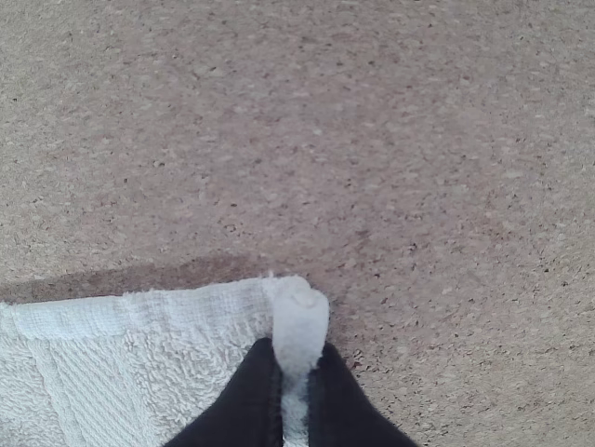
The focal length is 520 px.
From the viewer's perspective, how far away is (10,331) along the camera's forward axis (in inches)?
4.07

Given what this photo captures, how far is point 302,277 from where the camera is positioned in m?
0.10

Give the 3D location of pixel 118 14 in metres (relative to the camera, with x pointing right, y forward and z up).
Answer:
(-0.039, 0.091, 0.046)

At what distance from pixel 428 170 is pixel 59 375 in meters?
0.10

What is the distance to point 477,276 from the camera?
3.89 inches

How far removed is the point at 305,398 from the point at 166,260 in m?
0.04

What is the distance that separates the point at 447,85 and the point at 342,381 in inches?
2.29

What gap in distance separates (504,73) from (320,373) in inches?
2.64

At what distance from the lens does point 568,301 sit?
3.90 inches

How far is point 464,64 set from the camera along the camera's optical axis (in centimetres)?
9.1

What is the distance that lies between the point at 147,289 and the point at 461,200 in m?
0.07

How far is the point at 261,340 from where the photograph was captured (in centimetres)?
9.2

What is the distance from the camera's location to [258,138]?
0.313 feet

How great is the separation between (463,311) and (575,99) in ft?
0.17

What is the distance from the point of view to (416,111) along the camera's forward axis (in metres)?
0.09

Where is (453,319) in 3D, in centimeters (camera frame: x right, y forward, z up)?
(3.1, 10.1, -1.7)

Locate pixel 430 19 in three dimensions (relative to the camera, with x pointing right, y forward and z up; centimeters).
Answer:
(2.5, 8.9, 4.2)

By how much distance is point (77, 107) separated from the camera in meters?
0.10
